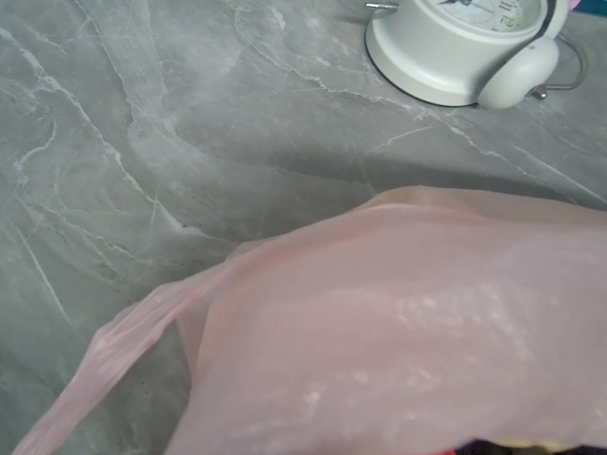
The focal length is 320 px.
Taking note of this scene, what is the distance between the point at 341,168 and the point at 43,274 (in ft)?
0.652

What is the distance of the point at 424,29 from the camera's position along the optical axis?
245 mm

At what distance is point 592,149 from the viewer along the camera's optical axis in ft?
0.994

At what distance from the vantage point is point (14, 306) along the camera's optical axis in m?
0.145

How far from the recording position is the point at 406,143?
0.258m

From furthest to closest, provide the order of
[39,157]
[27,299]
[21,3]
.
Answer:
[21,3]
[39,157]
[27,299]

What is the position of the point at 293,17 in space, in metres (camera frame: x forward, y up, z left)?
(0.284, 0.174, 0.012)

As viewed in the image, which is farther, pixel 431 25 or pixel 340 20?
pixel 340 20

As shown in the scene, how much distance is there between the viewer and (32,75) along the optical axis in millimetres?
197

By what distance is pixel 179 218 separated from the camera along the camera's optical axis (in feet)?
0.618

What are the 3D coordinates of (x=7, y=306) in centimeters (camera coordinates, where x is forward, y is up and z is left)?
(14.4, -4.0, 15.9)

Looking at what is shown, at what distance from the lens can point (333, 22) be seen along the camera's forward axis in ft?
0.964

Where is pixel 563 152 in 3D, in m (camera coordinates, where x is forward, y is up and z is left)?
(0.293, 0.055, -0.193)

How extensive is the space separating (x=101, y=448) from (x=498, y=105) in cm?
32.3

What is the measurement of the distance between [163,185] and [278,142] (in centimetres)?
8.7

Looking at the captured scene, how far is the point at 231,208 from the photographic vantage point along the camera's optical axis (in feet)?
0.658

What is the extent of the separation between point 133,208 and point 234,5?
20.0cm

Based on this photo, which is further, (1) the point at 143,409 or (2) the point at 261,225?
(2) the point at 261,225

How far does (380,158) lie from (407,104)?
59 millimetres

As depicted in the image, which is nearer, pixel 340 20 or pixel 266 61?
pixel 266 61

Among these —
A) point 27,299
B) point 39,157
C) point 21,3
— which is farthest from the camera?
point 21,3

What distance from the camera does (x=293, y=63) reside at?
263 millimetres

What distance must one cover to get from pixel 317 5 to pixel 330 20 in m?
0.020
